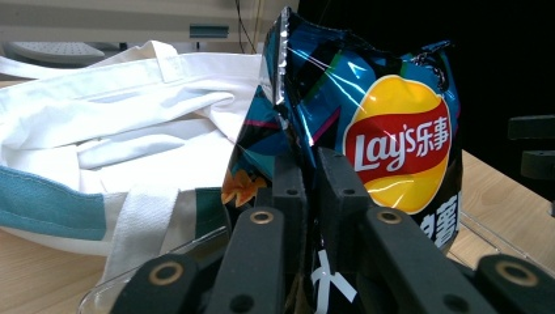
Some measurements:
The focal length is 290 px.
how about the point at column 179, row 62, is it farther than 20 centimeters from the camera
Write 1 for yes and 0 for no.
1
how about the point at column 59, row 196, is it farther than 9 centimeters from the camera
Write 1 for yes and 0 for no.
1
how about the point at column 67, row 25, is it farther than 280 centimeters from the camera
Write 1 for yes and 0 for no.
0
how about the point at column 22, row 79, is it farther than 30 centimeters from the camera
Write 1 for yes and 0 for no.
1
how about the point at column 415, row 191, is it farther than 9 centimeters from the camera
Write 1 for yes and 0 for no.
1
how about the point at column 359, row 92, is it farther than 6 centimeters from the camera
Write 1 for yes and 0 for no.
1
